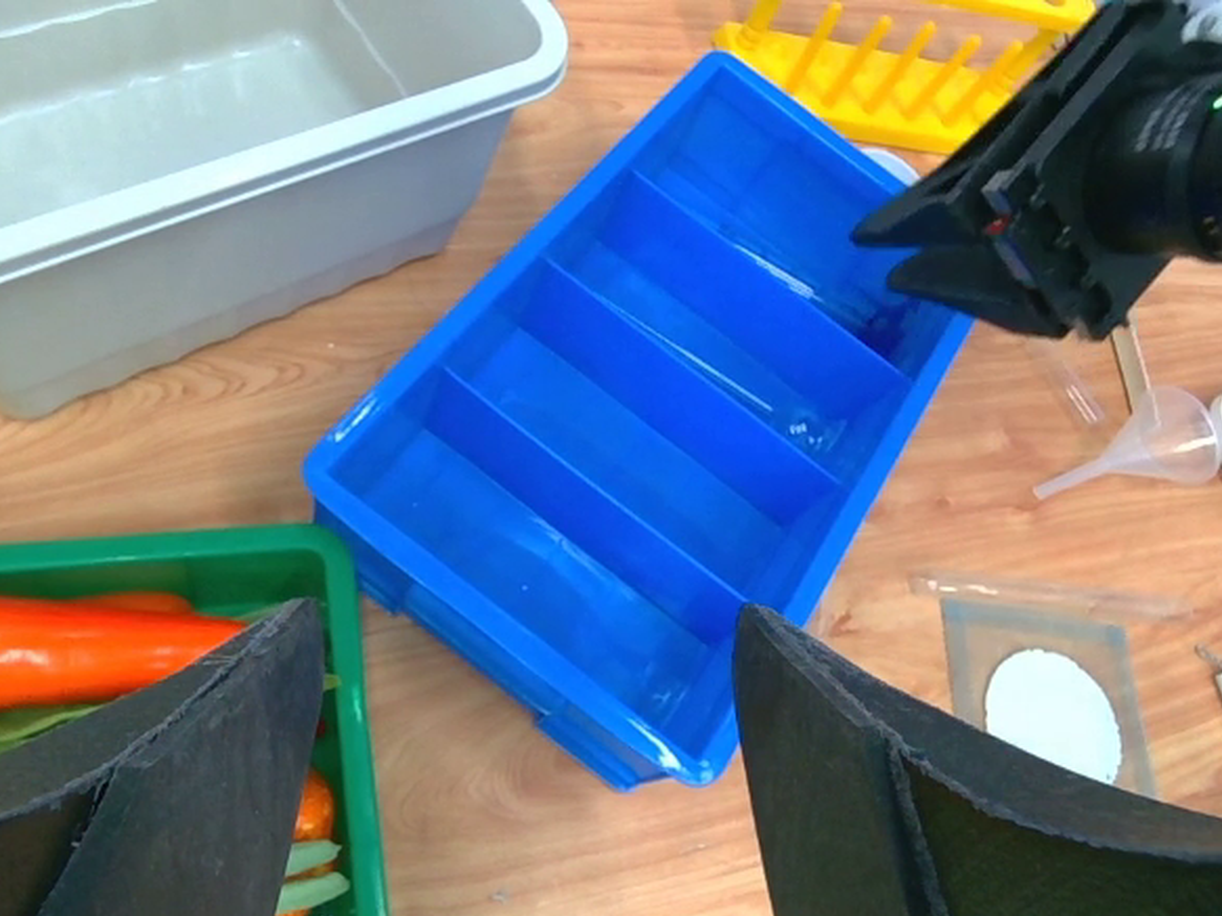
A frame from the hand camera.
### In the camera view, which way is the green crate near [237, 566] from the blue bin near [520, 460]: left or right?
left

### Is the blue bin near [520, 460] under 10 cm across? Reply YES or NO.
NO

